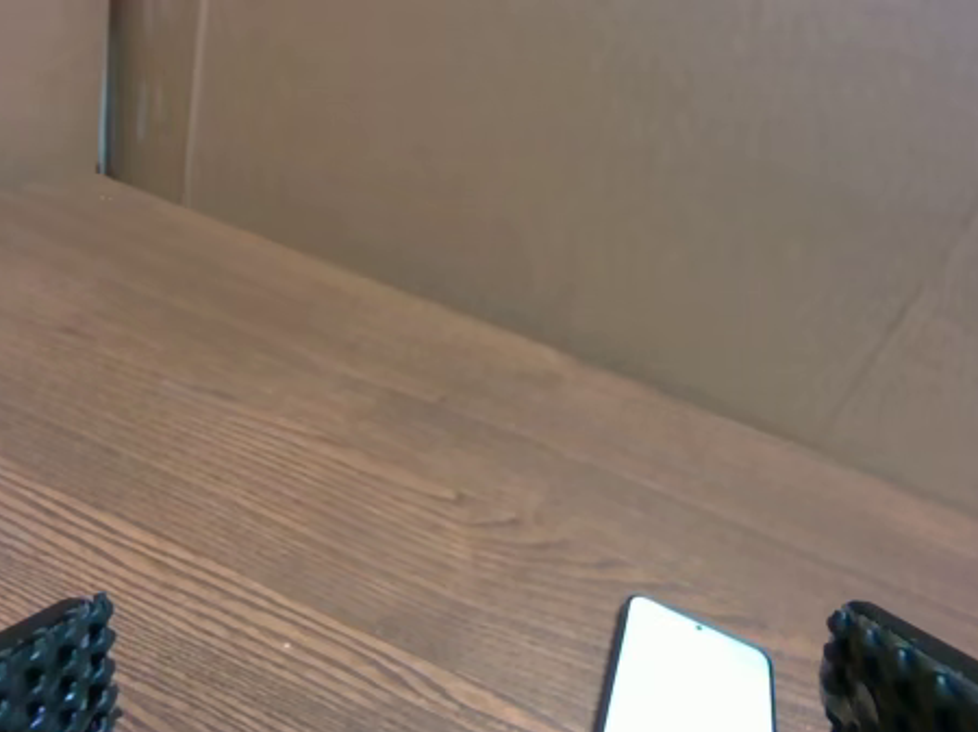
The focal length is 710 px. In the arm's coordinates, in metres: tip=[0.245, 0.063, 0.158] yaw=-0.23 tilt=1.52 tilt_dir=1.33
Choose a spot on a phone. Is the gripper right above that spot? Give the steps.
Phone: at (685, 730)
Where the gripper would land: below the image
Gap right in the image ≈ 0.151 m
Gap up in the image ≈ 0.122 m
Image right, in the arm's axes = (cos(yaw), sin(yaw)) = (cos(-0.23), sin(-0.23)) = (0.974, -0.228)
Image up, in the arm's axes = (-sin(yaw), cos(yaw)) = (0.228, 0.974)
Move = gap right * image right + gap up * image up = 0.151 * (0.974, -0.228) + 0.122 * (0.228, 0.974) = (0.175, 0.084) m
New position = tip + move = (0.245, 0.063) + (0.175, 0.084) = (0.420, 0.147) m
Length of the move = sqrt(0.175^2 + 0.084^2) = 0.194 m
Lined up (within 0.02 m)? 0.194 >= 0.02, so no
